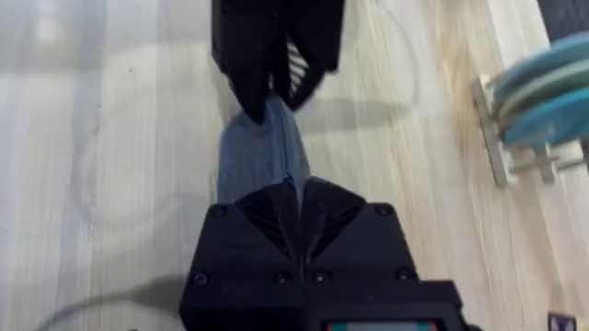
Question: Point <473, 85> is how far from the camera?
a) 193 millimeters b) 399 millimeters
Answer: b)

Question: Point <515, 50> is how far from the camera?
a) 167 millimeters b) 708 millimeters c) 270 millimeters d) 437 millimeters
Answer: d)

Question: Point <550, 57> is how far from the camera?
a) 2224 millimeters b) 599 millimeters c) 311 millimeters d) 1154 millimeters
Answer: c)

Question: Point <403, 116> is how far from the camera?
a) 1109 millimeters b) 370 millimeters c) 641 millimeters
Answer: b)

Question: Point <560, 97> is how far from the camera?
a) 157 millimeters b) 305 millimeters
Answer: b)

